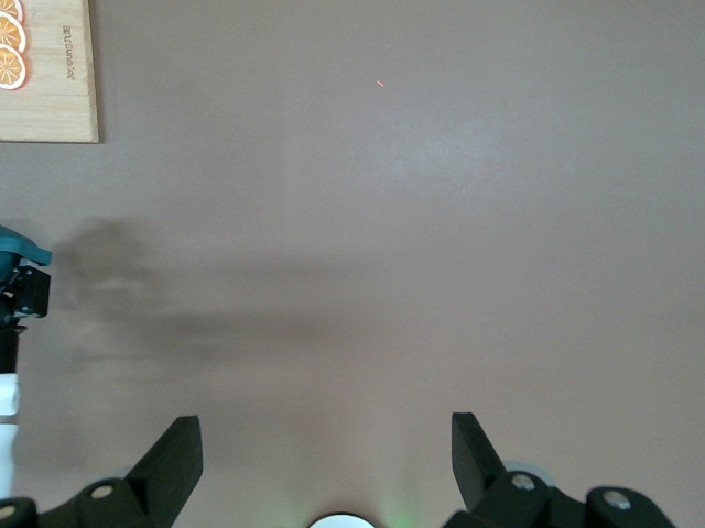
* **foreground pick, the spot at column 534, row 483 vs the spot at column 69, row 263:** spot at column 534, row 483
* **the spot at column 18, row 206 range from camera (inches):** 25.2
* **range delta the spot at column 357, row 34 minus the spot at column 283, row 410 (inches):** -3.7
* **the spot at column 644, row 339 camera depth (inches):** 26.0
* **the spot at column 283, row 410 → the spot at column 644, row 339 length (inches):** 22.9
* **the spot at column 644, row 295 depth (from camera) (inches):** 25.5
